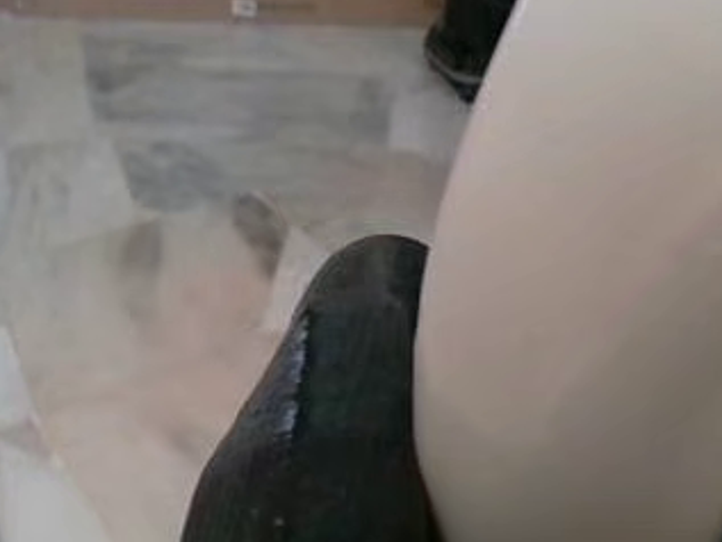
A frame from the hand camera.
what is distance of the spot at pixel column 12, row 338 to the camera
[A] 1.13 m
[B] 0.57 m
A
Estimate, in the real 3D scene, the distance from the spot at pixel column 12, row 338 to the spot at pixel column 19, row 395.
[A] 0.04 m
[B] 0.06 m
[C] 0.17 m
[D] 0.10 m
D
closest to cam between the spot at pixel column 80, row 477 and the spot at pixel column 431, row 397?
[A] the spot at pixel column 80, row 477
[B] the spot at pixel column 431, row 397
B
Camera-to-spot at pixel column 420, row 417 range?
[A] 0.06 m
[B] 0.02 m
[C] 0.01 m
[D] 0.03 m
A
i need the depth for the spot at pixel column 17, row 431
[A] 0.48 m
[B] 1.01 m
B
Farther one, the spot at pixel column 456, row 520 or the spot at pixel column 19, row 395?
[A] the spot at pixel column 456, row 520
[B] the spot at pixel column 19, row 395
B
